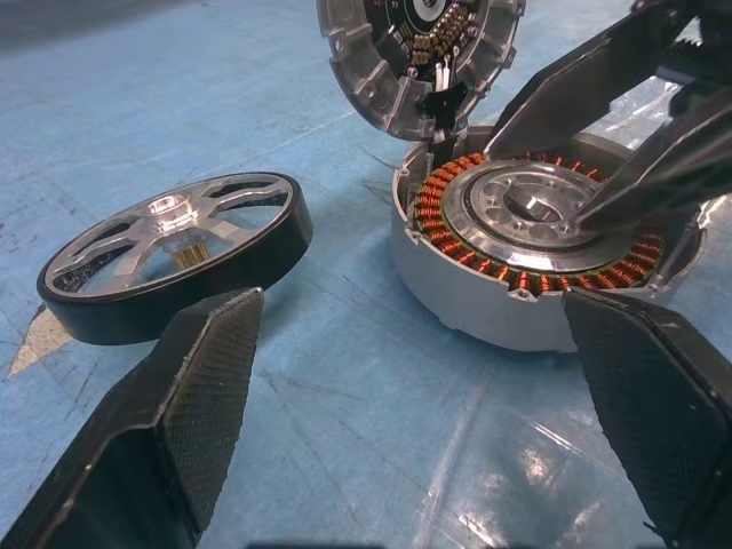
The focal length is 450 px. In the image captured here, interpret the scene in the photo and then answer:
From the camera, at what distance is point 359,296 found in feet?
0.51

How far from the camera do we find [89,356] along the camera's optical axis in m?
0.14

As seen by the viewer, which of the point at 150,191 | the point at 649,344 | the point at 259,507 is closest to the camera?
the point at 649,344

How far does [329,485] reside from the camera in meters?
0.11

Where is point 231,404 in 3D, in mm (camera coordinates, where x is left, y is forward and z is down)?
(25, 83, 24)

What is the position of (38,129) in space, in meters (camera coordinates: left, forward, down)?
(0.186, 0.251, -0.083)

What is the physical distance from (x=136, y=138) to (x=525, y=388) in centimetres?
22.8

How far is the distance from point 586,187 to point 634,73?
39 mm

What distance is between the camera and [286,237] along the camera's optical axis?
130 millimetres

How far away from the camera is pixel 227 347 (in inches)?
3.21

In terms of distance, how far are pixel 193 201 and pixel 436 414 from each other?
0.10 metres

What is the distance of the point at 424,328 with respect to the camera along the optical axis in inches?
5.77

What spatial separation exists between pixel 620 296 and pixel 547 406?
0.05m

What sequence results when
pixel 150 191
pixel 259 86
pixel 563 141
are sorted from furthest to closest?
pixel 259 86 → pixel 150 191 → pixel 563 141

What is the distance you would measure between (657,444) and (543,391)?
6.1 cm

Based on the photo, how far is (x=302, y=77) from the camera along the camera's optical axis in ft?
0.97

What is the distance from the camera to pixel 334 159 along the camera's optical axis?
8.72 inches

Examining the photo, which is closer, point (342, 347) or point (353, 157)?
point (342, 347)

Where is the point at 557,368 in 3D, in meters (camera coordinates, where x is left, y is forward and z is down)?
(-0.057, 0.136, 0.028)

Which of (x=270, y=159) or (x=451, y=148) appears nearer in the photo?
(x=451, y=148)

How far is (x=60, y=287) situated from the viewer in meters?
0.13

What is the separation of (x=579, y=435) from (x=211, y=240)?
0.388 ft

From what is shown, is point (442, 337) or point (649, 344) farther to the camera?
point (442, 337)
